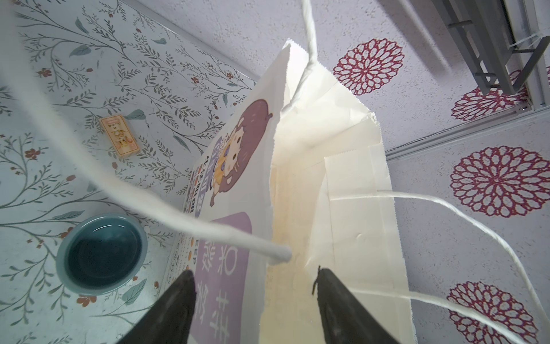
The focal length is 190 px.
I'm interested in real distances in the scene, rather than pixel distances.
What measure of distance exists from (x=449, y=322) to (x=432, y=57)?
735mm

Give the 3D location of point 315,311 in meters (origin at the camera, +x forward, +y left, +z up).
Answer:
(0.194, -0.058, -0.133)

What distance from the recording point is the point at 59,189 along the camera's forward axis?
0.810ft

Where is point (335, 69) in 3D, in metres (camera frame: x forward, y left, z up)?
(0.516, -0.206, 0.255)

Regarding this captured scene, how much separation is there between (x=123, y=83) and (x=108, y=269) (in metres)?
0.270

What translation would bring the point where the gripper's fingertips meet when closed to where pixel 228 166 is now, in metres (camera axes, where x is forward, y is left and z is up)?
(0.047, 0.022, 0.054)

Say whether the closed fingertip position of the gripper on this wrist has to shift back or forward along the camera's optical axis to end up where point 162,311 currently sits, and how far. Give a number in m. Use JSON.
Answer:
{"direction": "back", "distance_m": 0.023}

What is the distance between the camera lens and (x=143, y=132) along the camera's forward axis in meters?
0.320

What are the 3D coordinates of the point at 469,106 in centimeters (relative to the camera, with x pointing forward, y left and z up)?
(59.8, -65.9, 18.7)

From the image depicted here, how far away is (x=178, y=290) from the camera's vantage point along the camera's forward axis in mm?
81

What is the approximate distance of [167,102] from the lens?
0.357m

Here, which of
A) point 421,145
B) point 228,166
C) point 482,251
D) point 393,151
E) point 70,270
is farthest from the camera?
point 393,151

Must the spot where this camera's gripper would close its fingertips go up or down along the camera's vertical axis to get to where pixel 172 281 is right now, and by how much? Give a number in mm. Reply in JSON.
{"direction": "down", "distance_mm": 81}

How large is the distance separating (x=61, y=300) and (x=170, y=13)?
1.624 feet

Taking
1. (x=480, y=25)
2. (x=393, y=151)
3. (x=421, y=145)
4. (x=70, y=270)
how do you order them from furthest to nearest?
(x=393, y=151), (x=421, y=145), (x=480, y=25), (x=70, y=270)

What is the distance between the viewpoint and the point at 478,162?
2.068 ft

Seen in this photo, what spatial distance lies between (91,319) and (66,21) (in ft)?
1.342

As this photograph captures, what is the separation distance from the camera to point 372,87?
0.561 meters

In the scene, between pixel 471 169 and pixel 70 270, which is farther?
pixel 471 169

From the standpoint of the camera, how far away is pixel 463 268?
23.83 inches

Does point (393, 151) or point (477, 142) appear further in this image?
point (393, 151)

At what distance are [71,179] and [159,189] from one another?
106 mm

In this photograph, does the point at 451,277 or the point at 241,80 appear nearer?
the point at 241,80

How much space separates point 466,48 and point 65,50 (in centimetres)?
66.6

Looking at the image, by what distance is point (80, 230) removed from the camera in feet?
0.658

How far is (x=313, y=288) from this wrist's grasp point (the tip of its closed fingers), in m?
0.137

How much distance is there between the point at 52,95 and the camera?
0.269 metres
